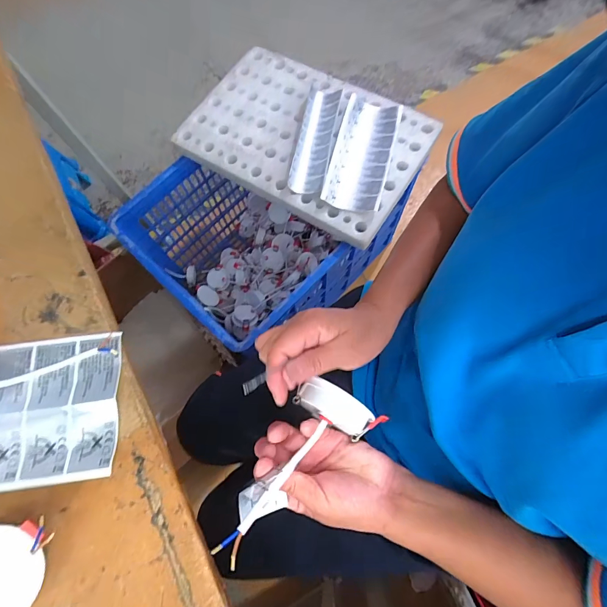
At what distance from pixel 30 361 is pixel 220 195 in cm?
81.6

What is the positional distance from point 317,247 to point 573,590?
91.8 cm

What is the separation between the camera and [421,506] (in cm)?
28.5

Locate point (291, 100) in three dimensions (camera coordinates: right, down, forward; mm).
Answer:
(-31, -511, 869)

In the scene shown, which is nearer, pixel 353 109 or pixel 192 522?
pixel 192 522

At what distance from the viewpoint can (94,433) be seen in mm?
311

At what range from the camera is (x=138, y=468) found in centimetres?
30.1

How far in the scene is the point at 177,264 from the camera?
3.613 ft

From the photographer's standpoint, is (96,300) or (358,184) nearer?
(96,300)

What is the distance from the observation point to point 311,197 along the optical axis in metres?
0.78

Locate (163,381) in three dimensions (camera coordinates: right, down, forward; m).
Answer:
(-0.426, 0.238, 1.051)

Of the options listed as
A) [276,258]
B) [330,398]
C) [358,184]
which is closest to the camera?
[330,398]

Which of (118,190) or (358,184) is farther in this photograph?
(118,190)

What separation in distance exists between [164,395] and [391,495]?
908 millimetres

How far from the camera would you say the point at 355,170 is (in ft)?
2.62

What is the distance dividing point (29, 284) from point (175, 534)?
0.29 m

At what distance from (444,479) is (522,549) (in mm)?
83

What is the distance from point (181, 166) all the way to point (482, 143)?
747 millimetres

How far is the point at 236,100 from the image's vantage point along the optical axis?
873 millimetres

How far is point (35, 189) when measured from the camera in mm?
386

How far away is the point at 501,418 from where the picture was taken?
25.9 cm

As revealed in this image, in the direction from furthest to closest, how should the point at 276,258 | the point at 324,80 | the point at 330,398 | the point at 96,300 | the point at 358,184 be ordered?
the point at 276,258 → the point at 324,80 → the point at 358,184 → the point at 96,300 → the point at 330,398

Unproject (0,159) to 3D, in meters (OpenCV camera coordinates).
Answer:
(-0.339, -0.161, 0.387)
